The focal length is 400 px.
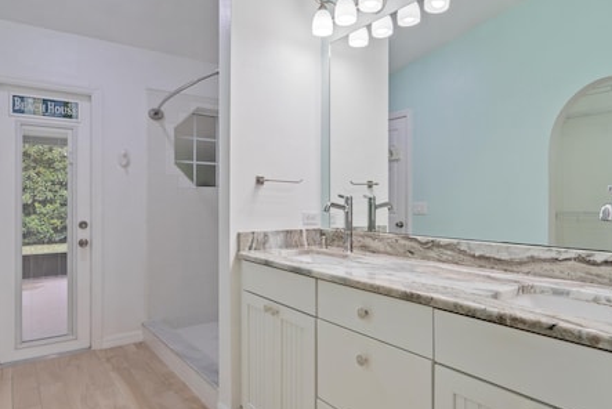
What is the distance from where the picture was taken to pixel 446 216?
1.76 m

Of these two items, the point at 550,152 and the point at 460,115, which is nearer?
the point at 550,152

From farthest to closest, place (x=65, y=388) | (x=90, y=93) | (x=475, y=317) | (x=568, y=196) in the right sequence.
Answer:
(x=90, y=93) → (x=65, y=388) → (x=568, y=196) → (x=475, y=317)

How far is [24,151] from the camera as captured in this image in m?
2.94

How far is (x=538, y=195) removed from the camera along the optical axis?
1.45m

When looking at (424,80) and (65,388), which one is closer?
(424,80)

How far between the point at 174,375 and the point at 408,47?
8.17ft

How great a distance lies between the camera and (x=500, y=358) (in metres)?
0.95

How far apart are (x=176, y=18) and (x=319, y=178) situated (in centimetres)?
171

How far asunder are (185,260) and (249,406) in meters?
1.86

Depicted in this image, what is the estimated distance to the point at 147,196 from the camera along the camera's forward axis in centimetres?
338

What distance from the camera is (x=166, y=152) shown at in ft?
11.4

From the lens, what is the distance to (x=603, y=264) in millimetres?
1265

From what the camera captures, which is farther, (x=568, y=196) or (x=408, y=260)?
(x=408, y=260)

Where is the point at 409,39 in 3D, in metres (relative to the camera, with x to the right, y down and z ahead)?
(0.50, -0.79, 1.93)

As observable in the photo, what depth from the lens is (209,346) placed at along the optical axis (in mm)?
3045

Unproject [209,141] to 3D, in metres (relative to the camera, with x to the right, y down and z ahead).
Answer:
(-0.90, -0.59, 3.72)

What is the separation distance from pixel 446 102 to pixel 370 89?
1.66 feet

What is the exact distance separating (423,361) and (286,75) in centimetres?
169

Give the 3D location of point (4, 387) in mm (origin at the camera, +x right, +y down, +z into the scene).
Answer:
(-1899, 1153, 2495)

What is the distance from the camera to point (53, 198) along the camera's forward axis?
3.04 m

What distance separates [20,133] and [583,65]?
3.40 meters

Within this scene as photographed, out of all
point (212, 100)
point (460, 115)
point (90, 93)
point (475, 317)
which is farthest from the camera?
point (212, 100)
